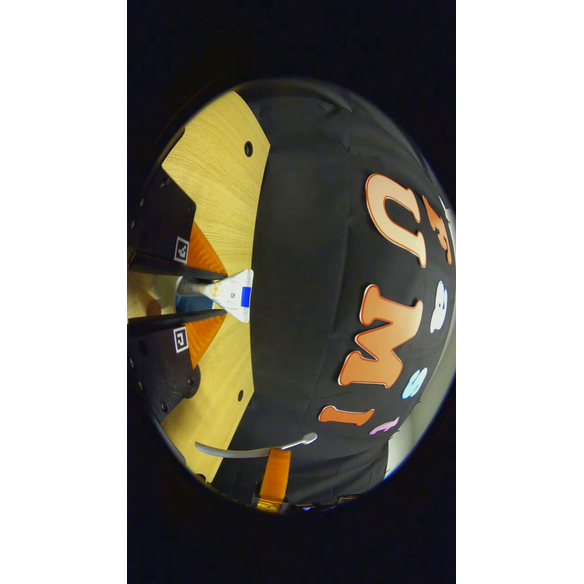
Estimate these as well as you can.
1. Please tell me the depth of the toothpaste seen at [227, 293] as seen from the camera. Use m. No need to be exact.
0.14 m
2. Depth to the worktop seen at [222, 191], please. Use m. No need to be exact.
0.24 m
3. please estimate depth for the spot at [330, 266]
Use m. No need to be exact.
0.38 m
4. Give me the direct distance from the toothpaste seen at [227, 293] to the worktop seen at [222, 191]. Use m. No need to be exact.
0.28 m
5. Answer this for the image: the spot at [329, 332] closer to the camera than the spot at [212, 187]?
no
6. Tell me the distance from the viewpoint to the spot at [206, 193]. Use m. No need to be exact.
0.20 m
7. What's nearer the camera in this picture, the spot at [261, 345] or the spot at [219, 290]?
the spot at [219, 290]
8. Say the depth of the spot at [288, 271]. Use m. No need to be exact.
0.42 m
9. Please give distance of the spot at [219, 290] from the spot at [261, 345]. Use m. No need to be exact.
0.42 m
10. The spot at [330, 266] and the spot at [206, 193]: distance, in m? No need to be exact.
0.39 m
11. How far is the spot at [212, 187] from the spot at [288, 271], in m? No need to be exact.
0.32 m
